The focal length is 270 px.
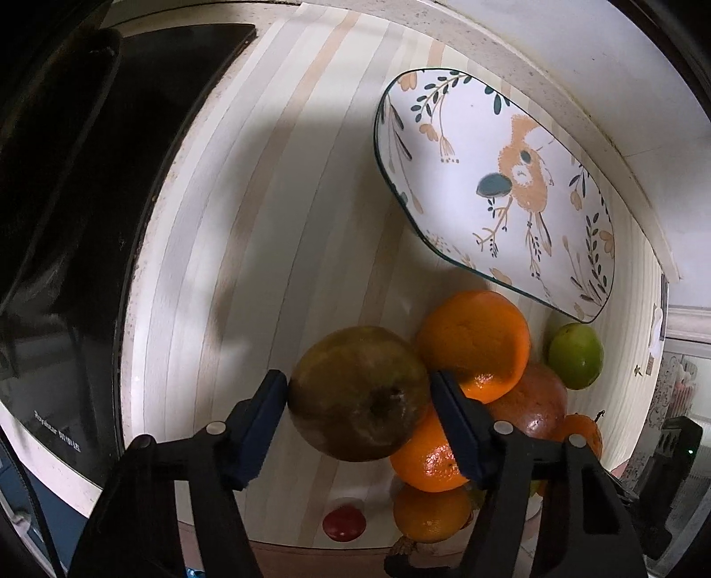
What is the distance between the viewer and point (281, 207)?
144 millimetres

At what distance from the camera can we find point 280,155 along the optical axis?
143 millimetres

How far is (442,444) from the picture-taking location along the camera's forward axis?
0.12 metres

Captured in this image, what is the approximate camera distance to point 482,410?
0.263 feet

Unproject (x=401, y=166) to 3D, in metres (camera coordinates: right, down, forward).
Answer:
(0.025, -0.078, 0.143)

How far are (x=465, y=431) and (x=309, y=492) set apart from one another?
0.14 m

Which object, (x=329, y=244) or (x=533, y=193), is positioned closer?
(x=329, y=244)

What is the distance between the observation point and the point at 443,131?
0.16 meters

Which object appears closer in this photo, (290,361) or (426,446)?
(426,446)

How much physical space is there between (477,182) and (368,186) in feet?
0.26

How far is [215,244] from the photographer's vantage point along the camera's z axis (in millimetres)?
136

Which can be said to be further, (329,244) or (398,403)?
(329,244)

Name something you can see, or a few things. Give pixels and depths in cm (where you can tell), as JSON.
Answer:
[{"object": "brownish-green apple", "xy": [357, 394], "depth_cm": 9.4}, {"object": "black appliance", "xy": [67, 199]}]

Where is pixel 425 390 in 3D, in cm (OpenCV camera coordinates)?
(2.7, 3.6, 10.4)

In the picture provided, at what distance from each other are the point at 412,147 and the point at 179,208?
148 mm

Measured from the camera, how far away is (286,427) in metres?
0.15

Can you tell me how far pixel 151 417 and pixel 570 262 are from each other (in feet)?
1.16

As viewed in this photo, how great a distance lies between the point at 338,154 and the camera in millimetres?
151
